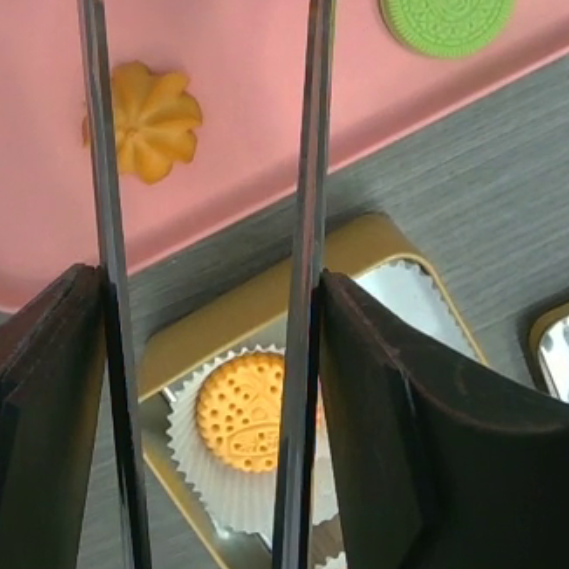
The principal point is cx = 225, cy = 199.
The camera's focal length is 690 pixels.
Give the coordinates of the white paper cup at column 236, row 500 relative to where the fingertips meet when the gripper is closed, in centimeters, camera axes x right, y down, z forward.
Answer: (0.8, 9.8, 11.5)
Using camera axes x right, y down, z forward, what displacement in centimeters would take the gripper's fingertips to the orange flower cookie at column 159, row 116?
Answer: (-1.9, -4.7, 9.0)
